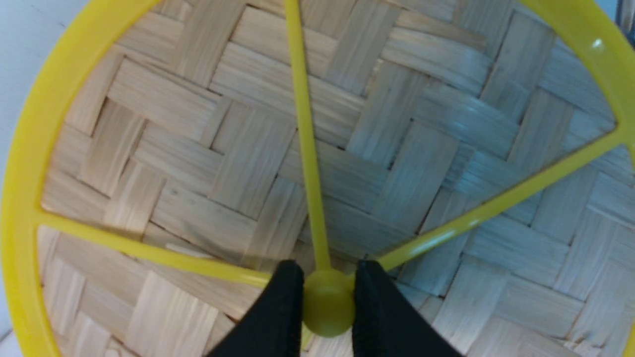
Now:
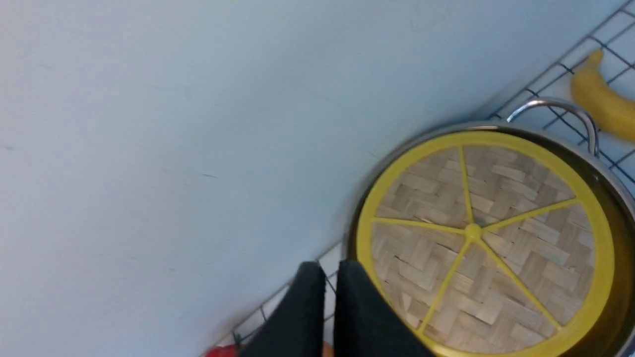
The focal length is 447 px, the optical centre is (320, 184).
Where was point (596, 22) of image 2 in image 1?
out of view
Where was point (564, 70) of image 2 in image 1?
out of view
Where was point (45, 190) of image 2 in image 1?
out of view
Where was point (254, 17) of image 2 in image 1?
out of view
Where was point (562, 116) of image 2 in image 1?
out of view
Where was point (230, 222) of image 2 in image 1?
out of view
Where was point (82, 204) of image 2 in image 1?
out of view
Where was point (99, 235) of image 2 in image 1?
out of view
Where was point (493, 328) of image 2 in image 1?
out of view
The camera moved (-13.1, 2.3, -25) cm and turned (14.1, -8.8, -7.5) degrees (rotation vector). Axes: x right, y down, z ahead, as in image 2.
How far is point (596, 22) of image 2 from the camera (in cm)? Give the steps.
Same point in image 1: out of view, so can't triangulate
Depth ~ 48.4 cm
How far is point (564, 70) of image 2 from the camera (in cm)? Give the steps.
Same point in image 1: out of view, so can't triangulate
Depth ~ 51.3 cm
